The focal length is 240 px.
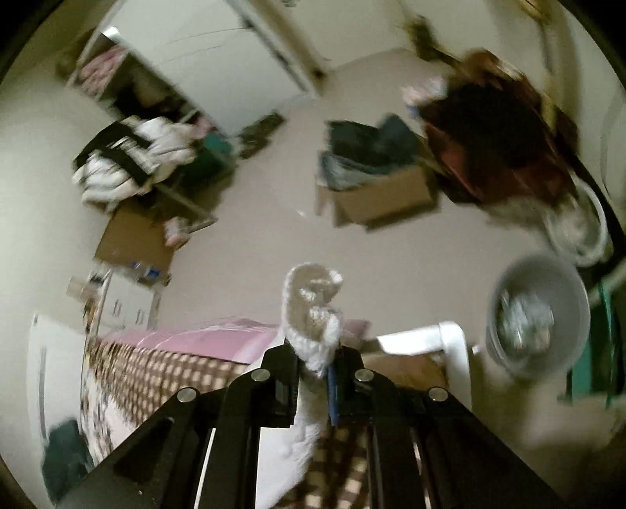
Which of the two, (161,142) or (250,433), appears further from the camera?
(161,142)

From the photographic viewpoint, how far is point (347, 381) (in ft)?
0.250

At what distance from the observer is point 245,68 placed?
1790 mm

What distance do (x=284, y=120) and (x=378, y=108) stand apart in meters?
1.090

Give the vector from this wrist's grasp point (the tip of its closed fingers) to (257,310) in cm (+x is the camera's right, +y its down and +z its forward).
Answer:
(-25.4, 17.7, 100.3)

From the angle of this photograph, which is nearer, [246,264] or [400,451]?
[400,451]

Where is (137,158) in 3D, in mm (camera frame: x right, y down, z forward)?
(-1179, -733, 1207)

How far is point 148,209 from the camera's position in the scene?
5.355 ft

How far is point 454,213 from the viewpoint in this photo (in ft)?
2.766

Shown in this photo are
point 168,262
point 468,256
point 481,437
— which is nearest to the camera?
point 481,437

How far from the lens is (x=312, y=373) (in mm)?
90

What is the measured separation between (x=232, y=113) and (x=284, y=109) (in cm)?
58.8

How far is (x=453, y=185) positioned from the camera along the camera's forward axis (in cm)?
86.9

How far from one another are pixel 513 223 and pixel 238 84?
2.673 meters

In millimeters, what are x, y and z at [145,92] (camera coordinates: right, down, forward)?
(-1764, -1868, 1607)

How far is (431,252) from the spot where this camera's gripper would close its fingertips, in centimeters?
85.3

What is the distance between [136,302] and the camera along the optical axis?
4.971 feet

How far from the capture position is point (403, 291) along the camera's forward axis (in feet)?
2.742

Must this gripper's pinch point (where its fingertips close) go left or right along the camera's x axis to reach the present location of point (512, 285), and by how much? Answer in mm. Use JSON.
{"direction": "right", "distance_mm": 451}

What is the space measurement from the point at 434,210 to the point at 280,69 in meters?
2.197

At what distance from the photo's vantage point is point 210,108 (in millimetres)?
2107

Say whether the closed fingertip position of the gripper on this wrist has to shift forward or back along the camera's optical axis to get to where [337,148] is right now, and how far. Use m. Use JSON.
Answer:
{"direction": "forward", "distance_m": 0.697}

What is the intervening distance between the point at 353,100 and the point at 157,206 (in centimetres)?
184.9

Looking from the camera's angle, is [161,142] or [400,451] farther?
[161,142]

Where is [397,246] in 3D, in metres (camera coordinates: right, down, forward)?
(0.356, -0.081, 0.928)

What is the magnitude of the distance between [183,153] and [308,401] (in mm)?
1904

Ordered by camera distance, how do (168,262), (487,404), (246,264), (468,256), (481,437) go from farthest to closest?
1. (168,262)
2. (246,264)
3. (468,256)
4. (487,404)
5. (481,437)
